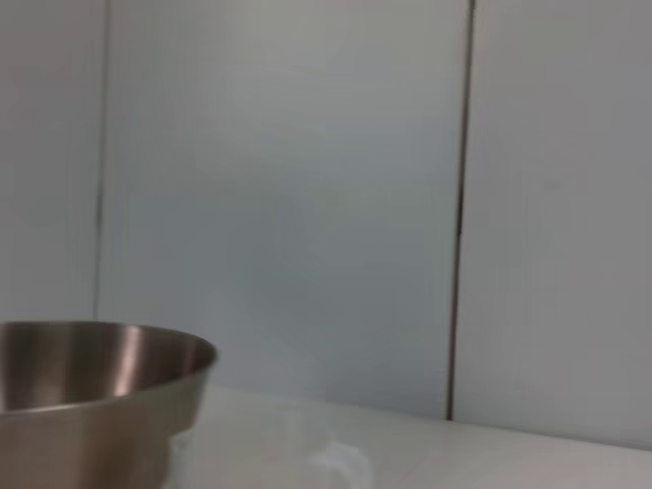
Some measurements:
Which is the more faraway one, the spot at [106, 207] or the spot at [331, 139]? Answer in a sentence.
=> Comparing the spot at [331, 139] and the spot at [106, 207], the more distant object is the spot at [106, 207].
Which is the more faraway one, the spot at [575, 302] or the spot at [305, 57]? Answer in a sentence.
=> Comparing the spot at [305, 57] and the spot at [575, 302], the more distant object is the spot at [305, 57].
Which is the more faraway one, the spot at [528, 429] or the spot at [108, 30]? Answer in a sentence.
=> Comparing the spot at [108, 30] and the spot at [528, 429], the more distant object is the spot at [108, 30].
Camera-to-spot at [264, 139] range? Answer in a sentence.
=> The estimated depth of the spot at [264, 139] from the camera is 60 cm.
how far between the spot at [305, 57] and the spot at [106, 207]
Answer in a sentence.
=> The actual distance between the spot at [305, 57] and the spot at [106, 207] is close to 28 cm.
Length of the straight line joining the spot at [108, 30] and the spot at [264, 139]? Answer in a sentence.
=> A straight line from the spot at [108, 30] to the spot at [264, 139] would be 23 cm long.
